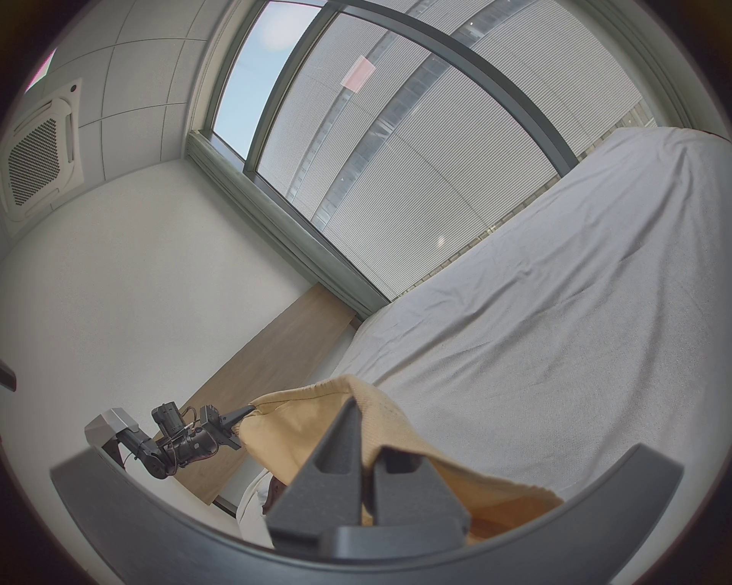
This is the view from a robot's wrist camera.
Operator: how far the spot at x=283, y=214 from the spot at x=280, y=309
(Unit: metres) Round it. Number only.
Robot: 0.7
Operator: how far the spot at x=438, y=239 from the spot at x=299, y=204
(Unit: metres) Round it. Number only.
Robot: 1.1
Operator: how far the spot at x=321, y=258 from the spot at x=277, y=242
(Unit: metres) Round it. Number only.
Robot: 0.4
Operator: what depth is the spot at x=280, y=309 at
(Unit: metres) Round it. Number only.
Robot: 1.3
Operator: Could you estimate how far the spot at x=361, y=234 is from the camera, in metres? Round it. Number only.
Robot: 1.3
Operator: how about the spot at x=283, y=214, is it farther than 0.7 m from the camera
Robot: Yes.
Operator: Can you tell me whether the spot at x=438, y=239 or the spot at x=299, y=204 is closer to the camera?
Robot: spot at x=438, y=239
